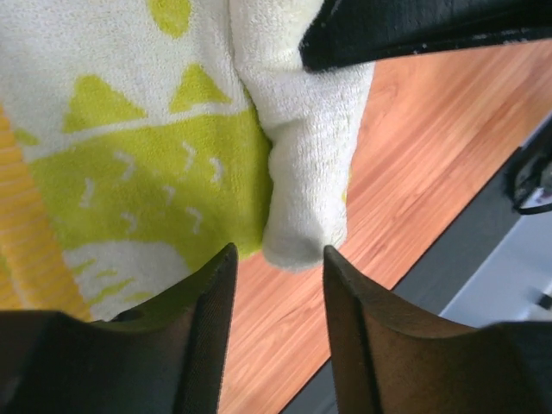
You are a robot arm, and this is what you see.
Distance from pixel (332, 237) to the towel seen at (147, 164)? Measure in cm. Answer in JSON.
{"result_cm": 8.8}
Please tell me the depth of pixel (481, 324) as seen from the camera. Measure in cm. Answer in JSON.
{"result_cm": 49.3}
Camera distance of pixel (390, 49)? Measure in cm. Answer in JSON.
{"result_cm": 10.8}
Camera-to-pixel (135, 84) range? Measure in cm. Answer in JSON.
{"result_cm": 11.7}
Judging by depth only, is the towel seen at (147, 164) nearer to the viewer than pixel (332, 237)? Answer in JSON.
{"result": true}
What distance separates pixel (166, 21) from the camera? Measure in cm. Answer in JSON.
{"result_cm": 11.4}
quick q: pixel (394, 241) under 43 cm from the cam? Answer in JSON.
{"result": true}
